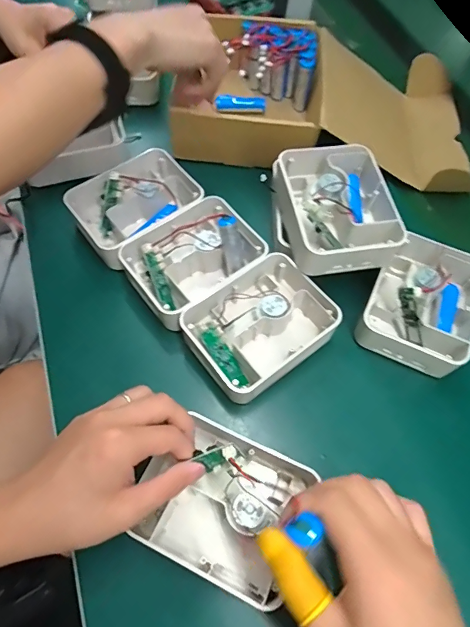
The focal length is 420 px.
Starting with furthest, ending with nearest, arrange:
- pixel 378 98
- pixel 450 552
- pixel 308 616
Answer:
1. pixel 378 98
2. pixel 450 552
3. pixel 308 616

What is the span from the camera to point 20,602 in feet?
0.920

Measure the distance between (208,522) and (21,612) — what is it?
0.138 metres

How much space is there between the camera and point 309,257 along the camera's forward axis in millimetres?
402

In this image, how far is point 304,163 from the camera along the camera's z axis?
434 millimetres

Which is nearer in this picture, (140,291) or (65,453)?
(65,453)

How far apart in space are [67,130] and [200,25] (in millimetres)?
185

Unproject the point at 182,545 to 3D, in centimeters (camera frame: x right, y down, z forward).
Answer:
(-4.1, 17.9, 32.5)

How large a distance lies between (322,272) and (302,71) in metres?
0.307

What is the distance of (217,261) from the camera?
0.449m

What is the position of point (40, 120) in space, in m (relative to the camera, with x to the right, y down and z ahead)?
(-0.148, -0.147, 0.321)

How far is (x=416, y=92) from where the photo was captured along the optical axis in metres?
0.624

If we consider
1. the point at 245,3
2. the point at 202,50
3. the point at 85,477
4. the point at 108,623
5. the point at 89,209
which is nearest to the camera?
the point at 85,477

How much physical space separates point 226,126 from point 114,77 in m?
0.144

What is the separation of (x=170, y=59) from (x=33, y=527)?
410mm

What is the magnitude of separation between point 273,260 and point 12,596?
33.6cm

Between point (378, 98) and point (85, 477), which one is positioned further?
point (378, 98)

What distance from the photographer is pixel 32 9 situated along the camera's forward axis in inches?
18.17

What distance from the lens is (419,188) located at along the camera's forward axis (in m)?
0.534

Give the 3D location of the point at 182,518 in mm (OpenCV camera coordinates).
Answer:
(-42, 164, 336)

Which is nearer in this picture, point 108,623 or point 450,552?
point 108,623

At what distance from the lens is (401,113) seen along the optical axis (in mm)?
556

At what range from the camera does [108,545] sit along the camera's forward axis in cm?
33.3
